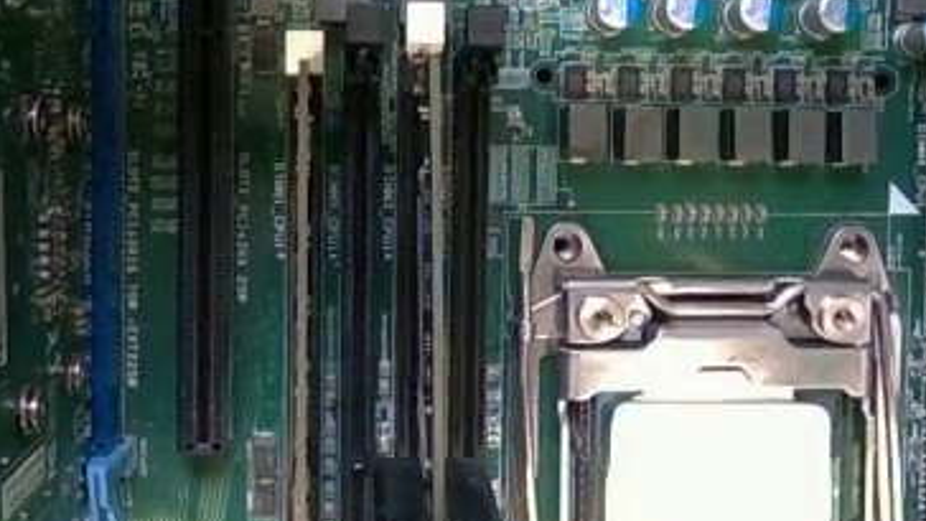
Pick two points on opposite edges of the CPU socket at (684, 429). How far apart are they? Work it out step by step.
True size ≈ 7.4 cm
Edge pixels: (517, 428), (899, 432)
Size in the image = √((899 - 517)² + (432 - 428)²) = 382 px
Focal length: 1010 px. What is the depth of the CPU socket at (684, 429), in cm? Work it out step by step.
Depth = focal length · true size / size in the image = 1010 · 7.4 / 382 = 19.6 cm
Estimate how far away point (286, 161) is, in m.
0.188
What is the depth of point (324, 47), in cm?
16.9
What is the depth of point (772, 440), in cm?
18.6
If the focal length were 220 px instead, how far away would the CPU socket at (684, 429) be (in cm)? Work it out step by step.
Depth = focal length · true size / size in the image = 220 · 7.4 / 382 = 4.3 cm
